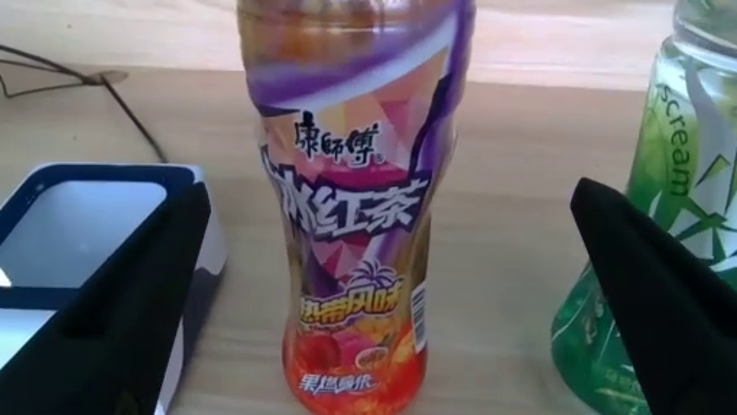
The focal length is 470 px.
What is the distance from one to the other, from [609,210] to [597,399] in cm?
12.0

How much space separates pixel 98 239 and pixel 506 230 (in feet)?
0.783

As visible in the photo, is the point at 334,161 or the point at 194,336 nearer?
the point at 334,161

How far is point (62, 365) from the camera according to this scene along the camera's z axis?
0.067 meters

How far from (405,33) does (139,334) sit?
0.076 metres

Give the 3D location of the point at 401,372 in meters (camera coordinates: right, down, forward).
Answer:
(0.013, 0.064, 0.184)

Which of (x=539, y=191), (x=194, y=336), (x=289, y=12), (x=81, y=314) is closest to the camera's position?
(x=81, y=314)

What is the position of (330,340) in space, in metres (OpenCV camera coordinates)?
(-0.014, 0.047, 0.168)

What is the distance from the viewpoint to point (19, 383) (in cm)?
6.4

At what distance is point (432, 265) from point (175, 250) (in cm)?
21.3

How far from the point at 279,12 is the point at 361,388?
13.6cm

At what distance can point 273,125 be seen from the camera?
0.118 metres

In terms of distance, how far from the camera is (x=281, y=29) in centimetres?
10.0

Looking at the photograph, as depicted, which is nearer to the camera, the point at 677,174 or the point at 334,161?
the point at 334,161

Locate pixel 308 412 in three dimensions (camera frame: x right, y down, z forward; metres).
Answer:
(-0.028, 0.094, 0.216)

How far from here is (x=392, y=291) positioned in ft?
0.500

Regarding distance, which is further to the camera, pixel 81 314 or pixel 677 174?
pixel 677 174

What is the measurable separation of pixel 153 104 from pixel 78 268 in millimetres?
312

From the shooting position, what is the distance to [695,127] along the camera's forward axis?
0.133 m

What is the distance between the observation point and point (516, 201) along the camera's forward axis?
0.343m

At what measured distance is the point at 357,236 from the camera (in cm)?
13.3

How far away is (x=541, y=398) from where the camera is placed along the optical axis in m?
0.222

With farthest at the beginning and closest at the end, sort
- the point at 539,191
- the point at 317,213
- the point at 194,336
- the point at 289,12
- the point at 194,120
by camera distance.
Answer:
the point at 194,120 > the point at 539,191 > the point at 194,336 > the point at 317,213 > the point at 289,12
